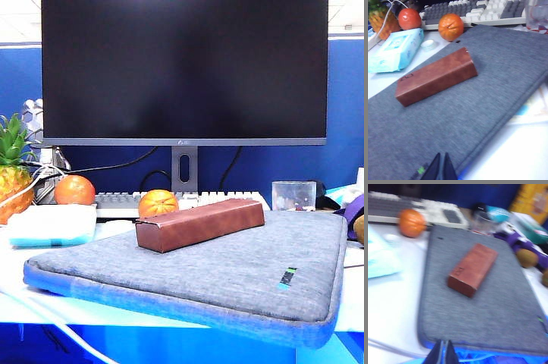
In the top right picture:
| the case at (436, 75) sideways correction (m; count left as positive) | 0.036 |
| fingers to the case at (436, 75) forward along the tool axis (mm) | 223 |
